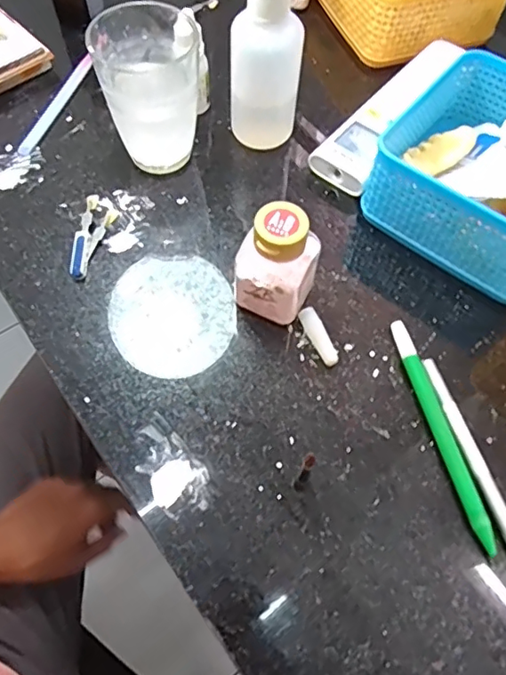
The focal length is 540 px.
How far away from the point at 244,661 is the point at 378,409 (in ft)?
0.467

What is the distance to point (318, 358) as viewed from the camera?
326 millimetres

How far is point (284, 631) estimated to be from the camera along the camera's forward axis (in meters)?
0.262

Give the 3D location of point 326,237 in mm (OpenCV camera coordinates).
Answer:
(50, -68, 365)

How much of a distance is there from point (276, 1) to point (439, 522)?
0.307 meters

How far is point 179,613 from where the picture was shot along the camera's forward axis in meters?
0.939

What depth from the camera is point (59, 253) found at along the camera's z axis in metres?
0.355

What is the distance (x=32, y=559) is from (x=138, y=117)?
37.3cm

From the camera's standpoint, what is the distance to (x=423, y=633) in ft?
0.863

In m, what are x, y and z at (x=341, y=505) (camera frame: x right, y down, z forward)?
(0.046, 0.087, 0.288)

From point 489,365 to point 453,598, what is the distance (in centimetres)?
13.2

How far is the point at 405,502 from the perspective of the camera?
0.289m

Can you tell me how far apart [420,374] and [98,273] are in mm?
210

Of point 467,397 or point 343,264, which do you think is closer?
point 467,397

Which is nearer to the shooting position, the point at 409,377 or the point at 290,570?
the point at 290,570

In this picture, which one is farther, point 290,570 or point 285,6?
point 285,6

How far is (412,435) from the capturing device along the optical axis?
0.306 meters

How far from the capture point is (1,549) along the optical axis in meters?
0.463

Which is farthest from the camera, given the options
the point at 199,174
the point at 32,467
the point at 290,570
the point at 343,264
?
the point at 32,467

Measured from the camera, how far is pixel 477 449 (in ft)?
0.984

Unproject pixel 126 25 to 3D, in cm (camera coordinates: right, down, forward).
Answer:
(-8.0, -19.8, 33.2)

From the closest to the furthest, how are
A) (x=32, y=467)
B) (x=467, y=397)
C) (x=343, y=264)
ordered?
(x=467, y=397)
(x=343, y=264)
(x=32, y=467)

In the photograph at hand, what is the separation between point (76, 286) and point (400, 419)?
8.45 inches
